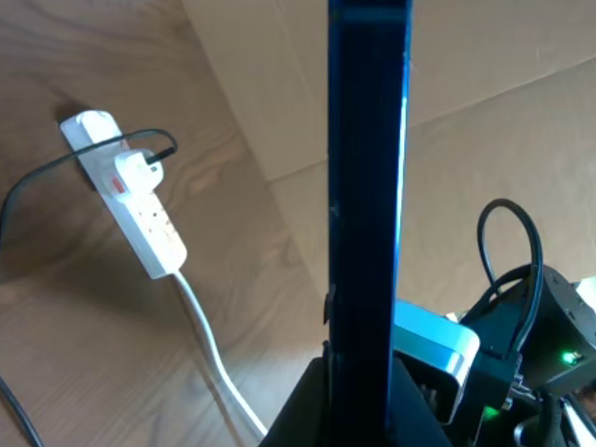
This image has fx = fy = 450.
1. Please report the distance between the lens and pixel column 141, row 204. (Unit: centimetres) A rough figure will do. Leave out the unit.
56
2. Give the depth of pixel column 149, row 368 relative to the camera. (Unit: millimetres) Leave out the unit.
530
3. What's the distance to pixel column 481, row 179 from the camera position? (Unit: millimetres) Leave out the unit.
828
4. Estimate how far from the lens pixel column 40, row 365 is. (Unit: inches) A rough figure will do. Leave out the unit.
17
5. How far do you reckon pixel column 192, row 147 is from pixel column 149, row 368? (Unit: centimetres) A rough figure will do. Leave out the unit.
37
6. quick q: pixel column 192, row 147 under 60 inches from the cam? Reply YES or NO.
YES.
